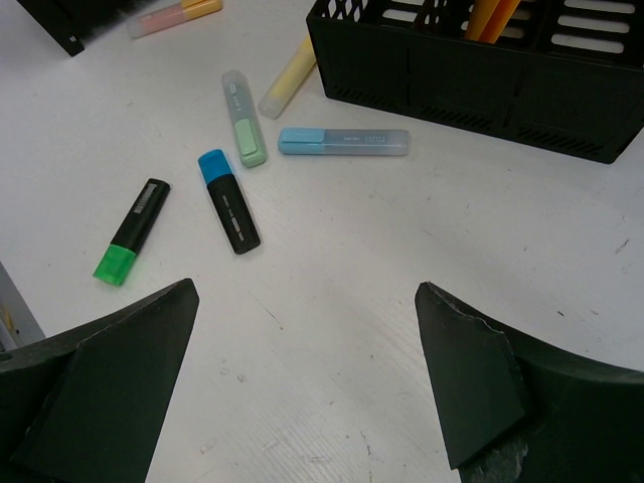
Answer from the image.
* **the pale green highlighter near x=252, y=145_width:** 2cm.
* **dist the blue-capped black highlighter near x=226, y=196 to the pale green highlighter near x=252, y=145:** 5cm.
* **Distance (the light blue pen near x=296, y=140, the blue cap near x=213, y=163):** 8cm.
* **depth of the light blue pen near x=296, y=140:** 35cm.
